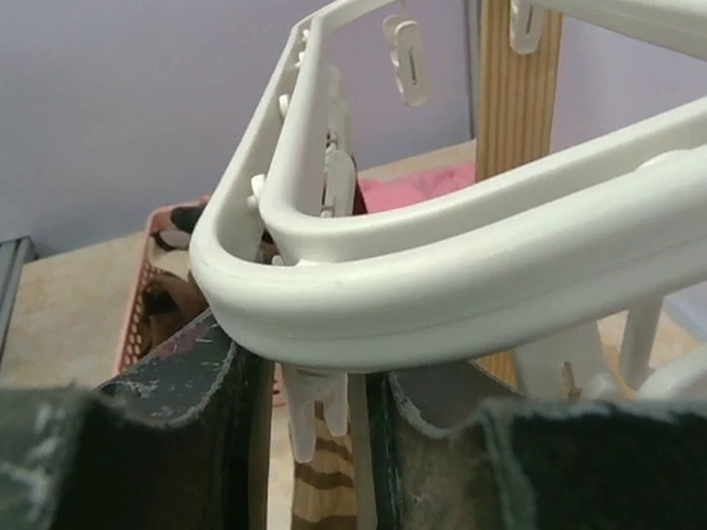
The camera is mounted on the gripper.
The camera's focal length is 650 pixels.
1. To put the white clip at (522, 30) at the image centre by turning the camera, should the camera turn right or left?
Right.
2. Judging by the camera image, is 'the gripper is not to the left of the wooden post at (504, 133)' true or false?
False.
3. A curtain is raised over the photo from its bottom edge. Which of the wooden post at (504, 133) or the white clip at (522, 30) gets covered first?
The wooden post.
